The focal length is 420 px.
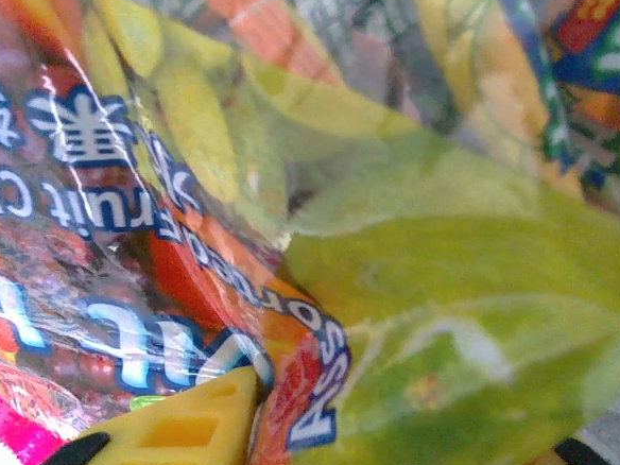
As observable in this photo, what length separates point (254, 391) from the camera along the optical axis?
0.259 feet

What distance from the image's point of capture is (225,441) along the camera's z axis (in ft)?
0.20

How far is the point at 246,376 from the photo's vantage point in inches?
3.35

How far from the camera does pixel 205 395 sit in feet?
0.25
